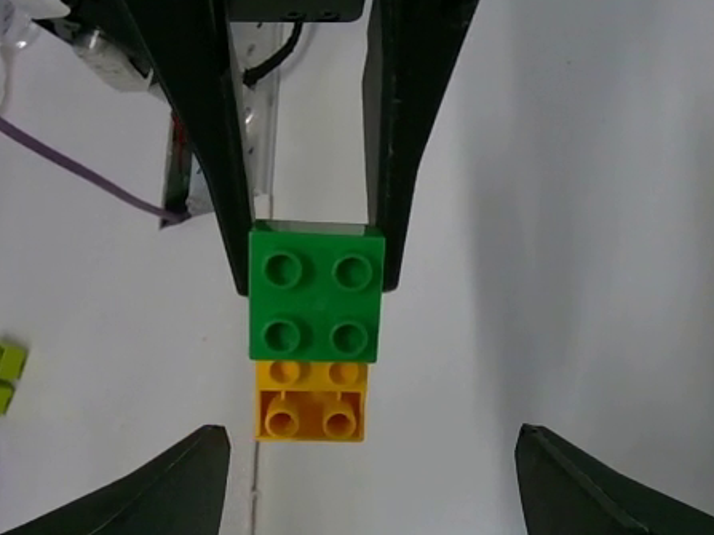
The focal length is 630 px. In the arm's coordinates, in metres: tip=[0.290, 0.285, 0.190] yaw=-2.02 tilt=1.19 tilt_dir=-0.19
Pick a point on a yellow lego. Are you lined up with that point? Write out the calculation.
Yellow lego: at (309, 401)
Where the gripper would land if lowered vertically: (590, 485)
Gap right in the image ≈ -0.026 m
Gap up in the image ≈ 0.014 m
Image right, in the arm's axes = (cos(yaw), sin(yaw)) = (cos(-2.02), sin(-2.02)) = (-0.434, -0.901)
Image up, in the arm's axes = (-sin(yaw), cos(yaw)) = (0.901, -0.434)
Move = gap right · image right + gap up · image up = -0.026 · (-0.434, -0.901) + 0.014 · (0.901, -0.434) = (0.024, 0.017) m
Goal = tip + move = (0.290, 0.285) + (0.024, 0.017) = (0.314, 0.302) m
Length of the move = √(0.024² + 0.017²) = 0.029 m
Lined up (within 0.02 m)? 0.029 ≥ 0.02, so no
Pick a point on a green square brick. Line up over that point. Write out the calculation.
Green square brick: at (315, 273)
Where the gripper would land if lowered vertically: (590, 485)
Gap right in the image ≈ -0.005 m
Gap up in the image ≈ 0.039 m
Image right, in the arm's axes = (cos(yaw), sin(yaw)) = (cos(-2.02), sin(-2.02)) = (-0.434, -0.901)
Image up, in the arm's axes = (-sin(yaw), cos(yaw)) = (0.901, -0.434)
Move = gap right · image right + gap up · image up = -0.005 · (-0.434, -0.901) + 0.039 · (0.901, -0.434) = (0.037, -0.012) m
Goal = tip + move = (0.290, 0.285) + (0.037, -0.012) = (0.327, 0.273) m
Length of the move = √(0.037² + (-0.012)²) = 0.039 m
Already lined up (within 0.02 m)? 0.039 ≥ 0.02, so no
